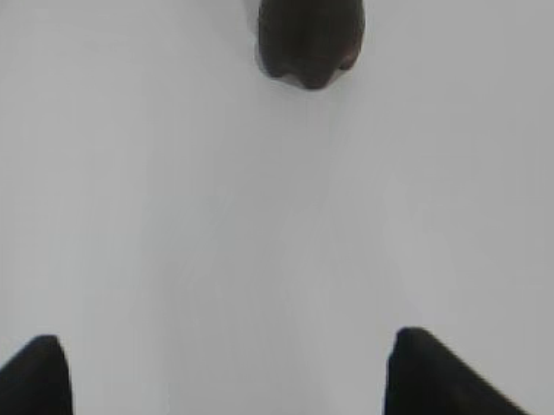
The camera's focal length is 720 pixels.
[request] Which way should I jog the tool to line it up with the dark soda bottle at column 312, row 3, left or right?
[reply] right
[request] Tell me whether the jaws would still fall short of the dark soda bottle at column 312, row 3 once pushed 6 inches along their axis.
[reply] yes
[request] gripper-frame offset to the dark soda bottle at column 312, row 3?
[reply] 1.8 inches right, 1.2 inches up and 10.9 inches forward
